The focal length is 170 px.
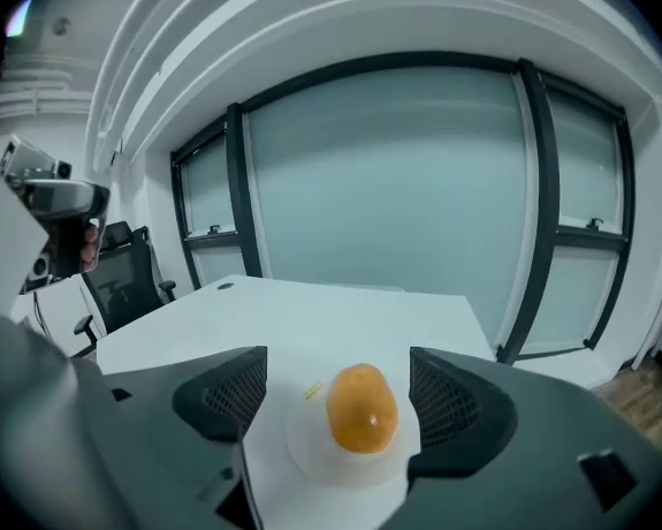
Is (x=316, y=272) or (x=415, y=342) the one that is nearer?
(x=415, y=342)

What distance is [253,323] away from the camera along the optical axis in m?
0.403

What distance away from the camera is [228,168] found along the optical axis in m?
0.947

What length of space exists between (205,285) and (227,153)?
125.1cm

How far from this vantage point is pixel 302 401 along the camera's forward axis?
0.210m

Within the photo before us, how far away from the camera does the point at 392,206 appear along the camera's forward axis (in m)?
0.819

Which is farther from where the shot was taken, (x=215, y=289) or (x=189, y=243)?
(x=189, y=243)

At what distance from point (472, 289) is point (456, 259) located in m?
0.209

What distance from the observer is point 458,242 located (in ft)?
2.460

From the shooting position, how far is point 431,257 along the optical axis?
826 mm

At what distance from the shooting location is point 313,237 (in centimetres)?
102.9

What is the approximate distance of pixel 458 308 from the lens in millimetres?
367

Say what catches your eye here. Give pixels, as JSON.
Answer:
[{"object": "plate", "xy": [304, 441]}, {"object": "food", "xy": [363, 407]}]

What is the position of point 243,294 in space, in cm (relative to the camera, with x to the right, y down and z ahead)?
(-30.0, 10.1, 55.9)

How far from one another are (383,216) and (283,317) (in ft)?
2.273

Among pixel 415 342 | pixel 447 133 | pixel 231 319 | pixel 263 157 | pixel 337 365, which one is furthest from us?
pixel 263 157

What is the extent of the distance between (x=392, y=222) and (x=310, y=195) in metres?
0.479

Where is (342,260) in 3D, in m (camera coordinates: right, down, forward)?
(0.067, -0.024, 1.010)
